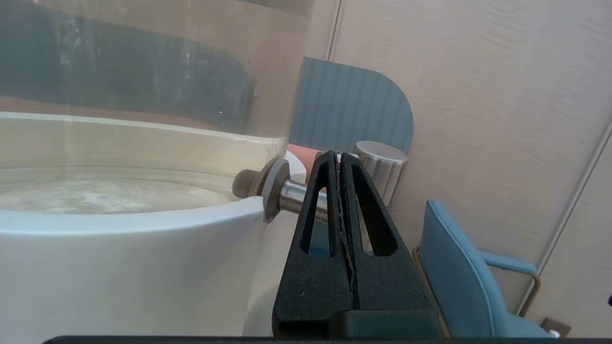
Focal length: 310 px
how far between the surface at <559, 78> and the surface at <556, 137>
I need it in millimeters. Roughly 168 millimeters.
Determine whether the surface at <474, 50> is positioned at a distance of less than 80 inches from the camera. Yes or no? Yes.
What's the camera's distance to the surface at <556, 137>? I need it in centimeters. Roughly 90.8 centimeters.
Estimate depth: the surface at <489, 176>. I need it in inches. Roughly 38.7 inches.
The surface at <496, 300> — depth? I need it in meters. Roughly 0.590 meters.
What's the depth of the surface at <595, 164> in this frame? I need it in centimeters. Roughly 90.5 centimeters.
